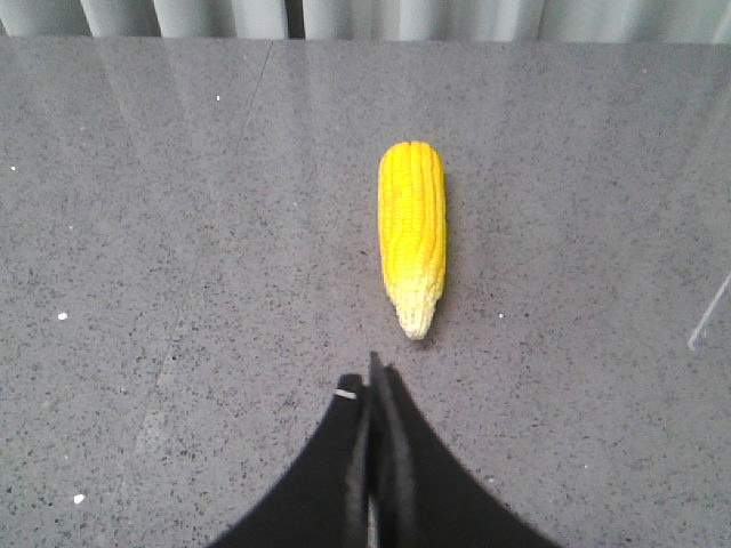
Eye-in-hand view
- How far does the camera sit from the surface at (127, 458)? Use cm. Format: JSON
- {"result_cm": 31.5}
- Which is the more distant of the surface at (89, 468) and the surface at (379, 177)? Format: JSON
- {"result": "surface at (379, 177)"}
- For this image, determine the depth of the surface at (387, 327). Use cm. Format: JSON
- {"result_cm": 37.6}
- Could you estimate how far the surface at (64, 424) is from the camera? Use cm. Format: JSON
- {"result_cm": 32.9}
